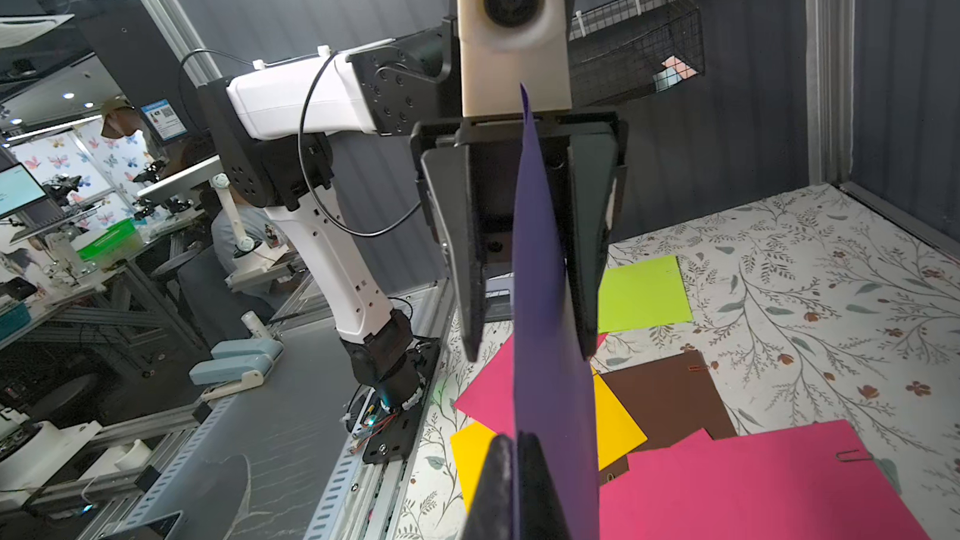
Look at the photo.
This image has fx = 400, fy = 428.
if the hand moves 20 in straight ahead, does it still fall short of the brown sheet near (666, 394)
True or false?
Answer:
False
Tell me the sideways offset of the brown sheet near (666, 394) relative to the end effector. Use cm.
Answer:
For the brown sheet near (666, 394): 17.0 cm to the right.
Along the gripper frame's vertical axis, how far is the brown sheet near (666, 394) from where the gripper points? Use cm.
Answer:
In the gripper's frame, the vertical correction needed to align with the brown sheet near (666, 394) is 28.4 cm down.
